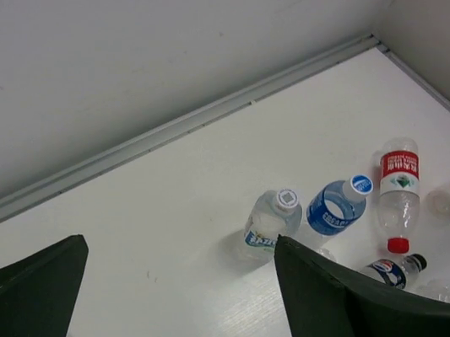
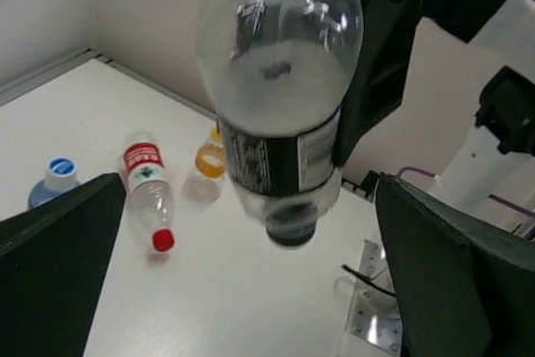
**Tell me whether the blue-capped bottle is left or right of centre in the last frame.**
left

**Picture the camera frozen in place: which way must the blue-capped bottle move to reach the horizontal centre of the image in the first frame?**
left

